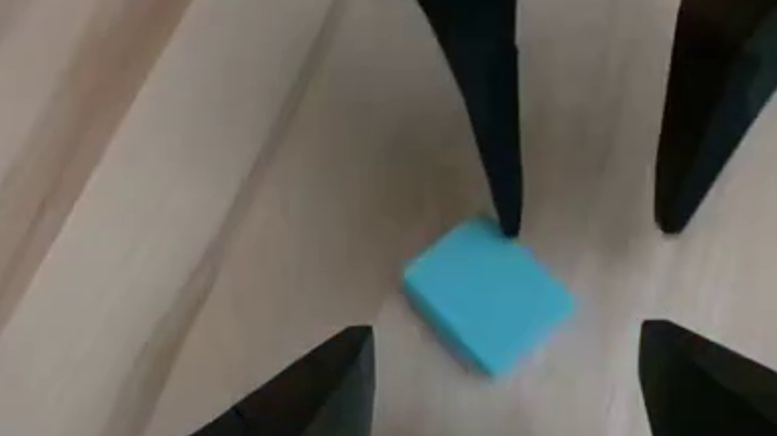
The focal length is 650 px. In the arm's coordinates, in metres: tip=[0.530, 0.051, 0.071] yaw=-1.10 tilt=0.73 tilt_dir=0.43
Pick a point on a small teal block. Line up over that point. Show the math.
Small teal block: at (483, 291)
Where the gripper would land: (471, 407)
Offset right in the image ≈ 0.002 m
Offset up in the image ≈ 0.027 m
Image right, in the arm's axes = (cos(yaw), sin(yaw)) = (cos(-1.10), sin(-1.10)) = (0.454, -0.891)
Image up, in the arm's axes = (-sin(yaw), cos(yaw)) = (0.891, 0.454)
Move = offset right · image right + offset up · image up = 0.002 · (0.454, -0.891) + 0.027 · (0.891, 0.454) = (0.025, 0.010) m
New position = tip + move = (0.530, 0.051) + (0.025, 0.010) = (0.555, 0.061) m
Distance to move = √(0.025² + 0.010²) = 0.027 m
Already lined up (within 0.02 m)? 0.027 ≥ 0.02, so no
